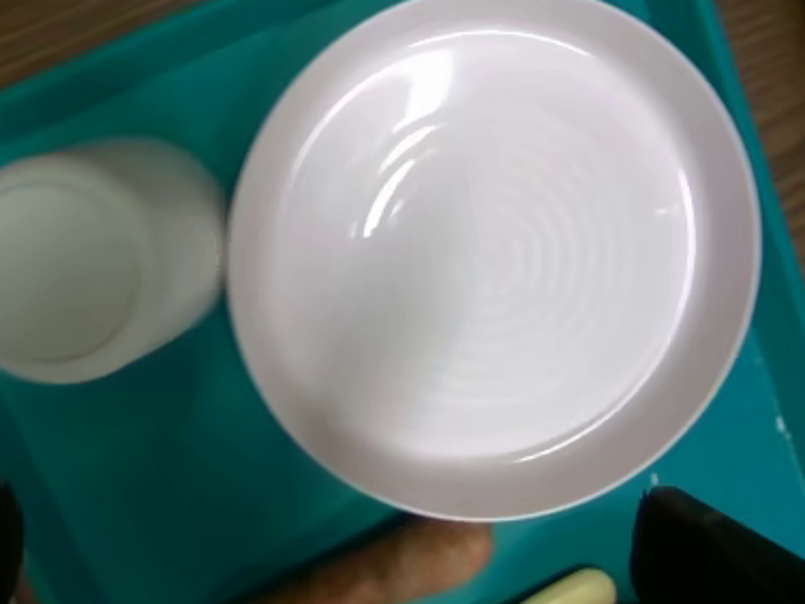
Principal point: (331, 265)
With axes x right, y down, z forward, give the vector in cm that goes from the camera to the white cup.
[-6.0, -0.6, 16.8]
